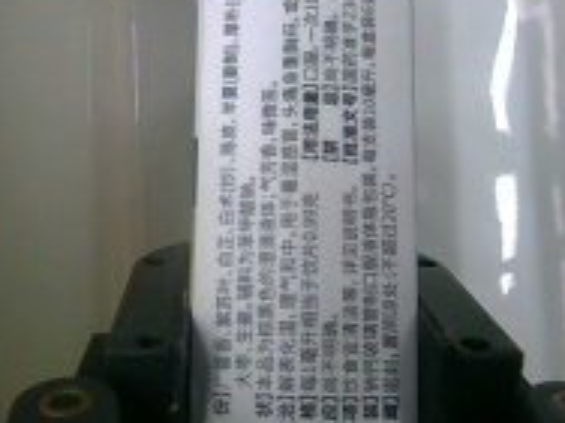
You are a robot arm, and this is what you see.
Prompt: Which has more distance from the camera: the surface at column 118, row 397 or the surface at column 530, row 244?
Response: For the surface at column 530, row 244 versus the surface at column 118, row 397, the deeper object is the surface at column 530, row 244.

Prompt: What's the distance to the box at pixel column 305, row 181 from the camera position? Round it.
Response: In this image, the depth of the box at pixel column 305, row 181 is roughly 9 centimetres.

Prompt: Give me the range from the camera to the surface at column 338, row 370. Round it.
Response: From the lens, the surface at column 338, row 370 is about 8 centimetres away.

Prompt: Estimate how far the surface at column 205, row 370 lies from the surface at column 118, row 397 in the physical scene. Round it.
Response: distance from the surface at column 118, row 397 to the surface at column 205, row 370 is roughly 1 centimetre

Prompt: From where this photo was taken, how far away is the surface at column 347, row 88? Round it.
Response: In this image, the depth of the surface at column 347, row 88 is roughly 9 centimetres.

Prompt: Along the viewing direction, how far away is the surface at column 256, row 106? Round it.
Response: The surface at column 256, row 106 is at a depth of 9 centimetres.

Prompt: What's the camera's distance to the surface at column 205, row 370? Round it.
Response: The estimated depth of the surface at column 205, row 370 from the camera is 8 centimetres.

